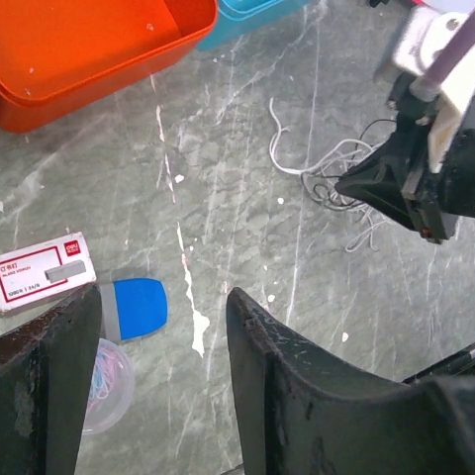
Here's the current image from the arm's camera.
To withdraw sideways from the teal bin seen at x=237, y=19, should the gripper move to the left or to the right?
left
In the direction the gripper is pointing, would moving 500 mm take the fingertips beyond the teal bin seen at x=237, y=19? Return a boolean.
true
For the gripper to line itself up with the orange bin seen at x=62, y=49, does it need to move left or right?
left
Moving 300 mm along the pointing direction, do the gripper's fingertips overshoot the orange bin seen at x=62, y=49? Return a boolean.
true
